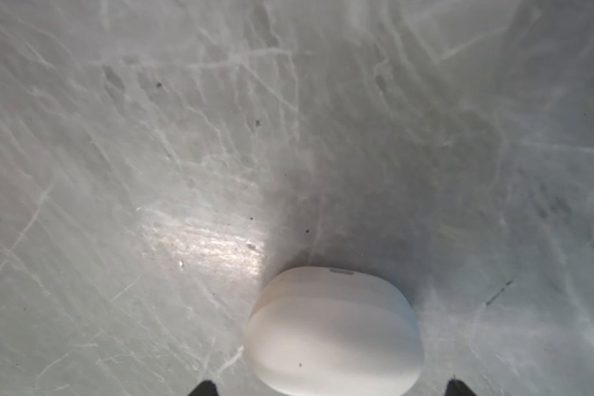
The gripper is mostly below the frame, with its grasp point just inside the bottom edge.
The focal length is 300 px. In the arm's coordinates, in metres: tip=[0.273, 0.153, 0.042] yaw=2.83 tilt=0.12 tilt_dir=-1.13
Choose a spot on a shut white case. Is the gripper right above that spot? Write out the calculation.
Shut white case: pixel (334, 337)
Where the gripper would land: (327, 392)
Error right in the picture ≈ 0.001 m
Error up in the picture ≈ 0.018 m
Picture right, in the arm's axes = (cos(yaw), sin(yaw)) = (cos(2.83), sin(2.83)) = (-0.952, 0.307)
Picture up, in the arm's axes = (-sin(yaw), cos(yaw)) = (-0.307, -0.952)
Move = error right × picture right + error up × picture up = 0.001 × (-0.952, 0.307) + 0.018 × (-0.307, -0.952) = (-0.006, -0.017) m
Target = tip + move = (0.273, 0.153) + (-0.006, -0.017) = (0.267, 0.136) m
Distance to move = √((-0.006)² + (-0.017)²) = 0.018 m
Lined up (within 0.02 m)? 0.018 < 0.02, so yes
